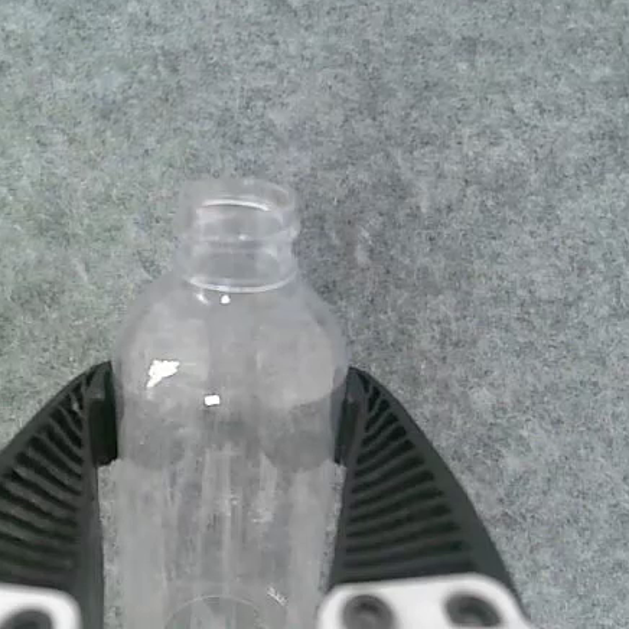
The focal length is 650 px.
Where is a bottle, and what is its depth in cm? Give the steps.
Location: (231, 361)
Edges: (119, 402), (338, 407)
Size in pixels = sqrt((338 - 119)^2 + (407 - 402)^2) = 219 px
Physical size: about 4.2 cm
Depth = focal length * physical size / size in pixels = 650 * 4.2 / 219 = 12.5 cm
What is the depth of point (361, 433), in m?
0.11
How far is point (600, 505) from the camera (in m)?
0.22
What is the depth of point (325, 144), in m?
0.24
